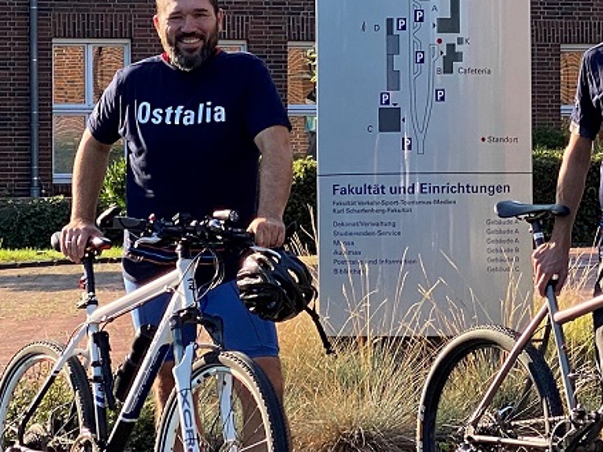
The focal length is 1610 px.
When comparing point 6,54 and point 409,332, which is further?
point 6,54

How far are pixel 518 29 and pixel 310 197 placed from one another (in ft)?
33.5

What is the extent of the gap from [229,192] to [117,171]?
14.5m

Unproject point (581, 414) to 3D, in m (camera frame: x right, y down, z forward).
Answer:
(0.93, 0.62, 5.33)

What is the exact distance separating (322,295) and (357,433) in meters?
1.67

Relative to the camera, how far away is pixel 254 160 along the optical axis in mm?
5708

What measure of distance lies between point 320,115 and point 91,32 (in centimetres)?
1435

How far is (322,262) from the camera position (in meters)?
8.44

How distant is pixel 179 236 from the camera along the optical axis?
517cm

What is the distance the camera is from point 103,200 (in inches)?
789

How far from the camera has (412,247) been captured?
8389 millimetres

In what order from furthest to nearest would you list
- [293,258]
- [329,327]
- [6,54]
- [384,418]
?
[6,54]
[329,327]
[384,418]
[293,258]

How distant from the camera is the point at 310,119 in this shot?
2315 centimetres

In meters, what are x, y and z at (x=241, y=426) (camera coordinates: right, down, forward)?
(-0.18, 0.61, 4.95)

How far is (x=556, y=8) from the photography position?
23.6 metres

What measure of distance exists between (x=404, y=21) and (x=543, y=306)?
3227 mm

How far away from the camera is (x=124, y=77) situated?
5.72 metres

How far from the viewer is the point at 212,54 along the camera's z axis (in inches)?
223

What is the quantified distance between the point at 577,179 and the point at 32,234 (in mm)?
15269

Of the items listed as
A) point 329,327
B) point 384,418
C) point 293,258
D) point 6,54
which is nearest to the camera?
point 293,258

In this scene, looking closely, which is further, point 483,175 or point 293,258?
point 483,175

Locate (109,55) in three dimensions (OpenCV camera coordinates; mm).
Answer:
(-2692, -2389, 22732)
